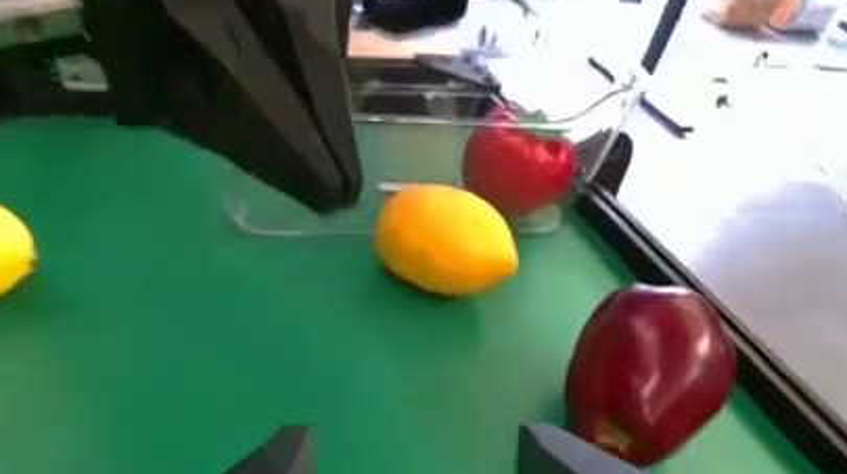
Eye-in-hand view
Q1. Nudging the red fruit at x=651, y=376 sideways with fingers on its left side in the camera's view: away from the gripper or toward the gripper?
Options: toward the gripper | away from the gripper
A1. away from the gripper

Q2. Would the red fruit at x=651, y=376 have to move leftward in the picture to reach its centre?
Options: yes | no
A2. yes

